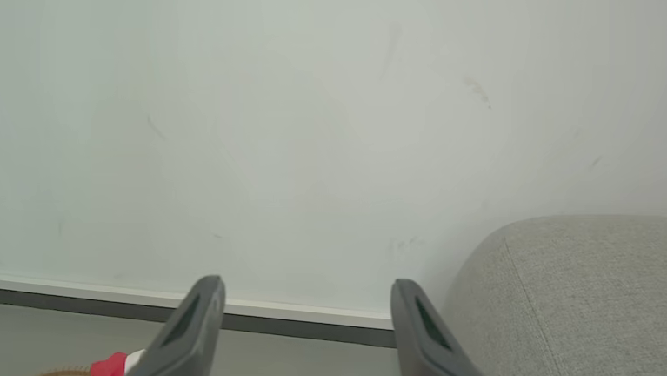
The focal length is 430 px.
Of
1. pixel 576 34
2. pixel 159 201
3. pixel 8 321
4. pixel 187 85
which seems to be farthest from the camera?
pixel 8 321

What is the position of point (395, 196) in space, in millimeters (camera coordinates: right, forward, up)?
(85, 615, -12)

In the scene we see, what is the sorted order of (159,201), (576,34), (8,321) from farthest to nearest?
1. (8,321)
2. (159,201)
3. (576,34)

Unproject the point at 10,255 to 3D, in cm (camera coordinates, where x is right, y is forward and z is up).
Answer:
(-61.3, 74.9, -12.2)

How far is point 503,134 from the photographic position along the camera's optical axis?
1.854 ft

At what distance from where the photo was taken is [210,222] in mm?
668

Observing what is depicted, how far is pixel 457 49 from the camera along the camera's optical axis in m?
0.53

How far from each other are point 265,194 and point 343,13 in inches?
10.26

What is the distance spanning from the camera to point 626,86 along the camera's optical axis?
1.728 feet

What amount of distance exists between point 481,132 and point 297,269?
1.115 ft

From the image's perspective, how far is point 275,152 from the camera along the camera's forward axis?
610 millimetres

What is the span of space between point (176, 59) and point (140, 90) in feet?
0.24

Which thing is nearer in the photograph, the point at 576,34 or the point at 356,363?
the point at 576,34

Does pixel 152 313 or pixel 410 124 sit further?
pixel 152 313

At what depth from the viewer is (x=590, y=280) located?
0.34m

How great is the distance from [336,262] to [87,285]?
482 millimetres

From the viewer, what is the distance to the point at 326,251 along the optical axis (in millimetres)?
666

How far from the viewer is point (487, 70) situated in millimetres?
538

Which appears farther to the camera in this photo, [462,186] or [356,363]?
[356,363]

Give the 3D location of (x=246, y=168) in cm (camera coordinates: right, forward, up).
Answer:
(-12.9, 62.4, 2.8)

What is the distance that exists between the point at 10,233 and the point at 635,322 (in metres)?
0.91

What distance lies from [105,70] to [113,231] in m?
0.26

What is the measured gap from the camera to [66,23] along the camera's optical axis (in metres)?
0.57
